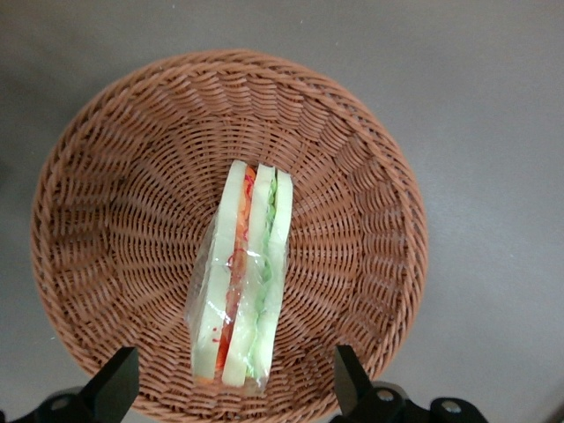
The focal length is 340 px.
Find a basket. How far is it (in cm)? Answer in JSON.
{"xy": [107, 195], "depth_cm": 28.0}
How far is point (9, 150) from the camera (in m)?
0.290
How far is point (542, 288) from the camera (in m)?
0.309
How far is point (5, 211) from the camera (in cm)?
29.8
